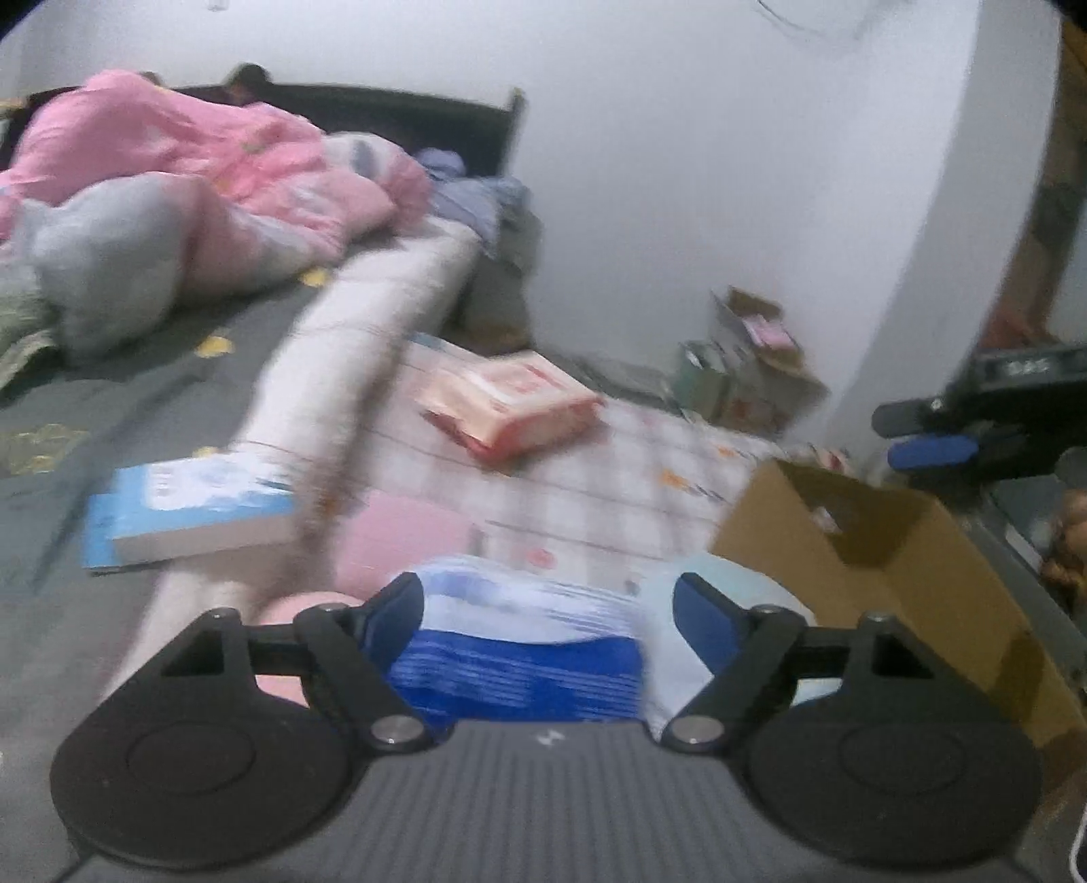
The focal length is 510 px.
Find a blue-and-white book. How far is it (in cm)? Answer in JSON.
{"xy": [191, 510], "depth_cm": 22.0}
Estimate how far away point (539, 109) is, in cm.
152.3
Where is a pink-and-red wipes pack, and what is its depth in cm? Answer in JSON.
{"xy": [517, 401], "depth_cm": 48.7}
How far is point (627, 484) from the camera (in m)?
0.522
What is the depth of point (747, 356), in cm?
171.8
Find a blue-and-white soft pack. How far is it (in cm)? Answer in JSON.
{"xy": [524, 646], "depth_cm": 20.0}
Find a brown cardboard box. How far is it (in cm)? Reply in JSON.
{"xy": [877, 564], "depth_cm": 51.5}
